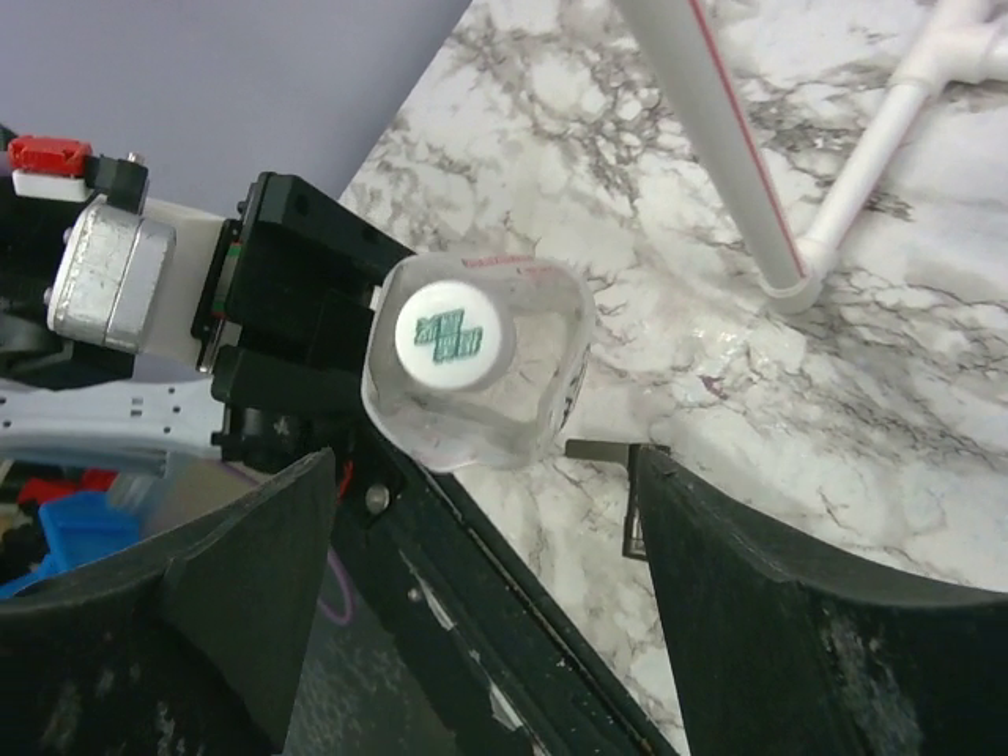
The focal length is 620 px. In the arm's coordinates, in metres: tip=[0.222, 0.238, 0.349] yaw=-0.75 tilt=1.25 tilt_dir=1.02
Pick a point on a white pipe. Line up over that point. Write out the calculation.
White pipe: at (673, 32)
Where the gripper would land: (763, 539)
Gap right in the picture ~ 0.050 m (measured in the arm's xy plane; from this camera angle, the point appears left of the landing spot)
Gap up in the picture ~ 0.138 m
Picture right, in the arm's axes = (cos(yaw), sin(yaw)) = (cos(-0.75), sin(-0.75)) = (0.732, -0.682)
Picture up, in the arm's axes = (-sin(yaw), cos(yaw)) = (0.682, 0.732)
Move = gap right * picture right + gap up * picture up = 0.050 * (0.732, -0.682) + 0.138 * (0.682, 0.732) = (0.131, 0.067) m
Target = tip + move = (0.222, 0.238) + (0.131, 0.067) = (0.353, 0.305) m
Length of the move = sqrt(0.131**2 + 0.067**2) = 0.147 m
Lined up already (within 0.02 m)? 0.147 >= 0.02, so no
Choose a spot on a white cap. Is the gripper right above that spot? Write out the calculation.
White cap: at (452, 331)
Where the gripper would land: (763, 539)
Gap right in the picture ~ -0.007 m
Gap up in the picture ~ 0.034 m
Picture right, in the arm's axes = (cos(yaw), sin(yaw)) = (cos(-0.75), sin(-0.75)) = (0.732, -0.682)
Picture up, in the arm's axes = (-sin(yaw), cos(yaw)) = (0.682, 0.732)
Move = gap right * picture right + gap up * picture up = -0.007 * (0.732, -0.682) + 0.034 * (0.682, 0.732) = (0.018, 0.030) m
Target = tip + move = (0.222, 0.238) + (0.018, 0.030) = (0.240, 0.268) m
Length of the move = sqrt(0.018**2 + 0.030**2) = 0.035 m
Lined up (within 0.02 m)? 0.035 >= 0.02, so no
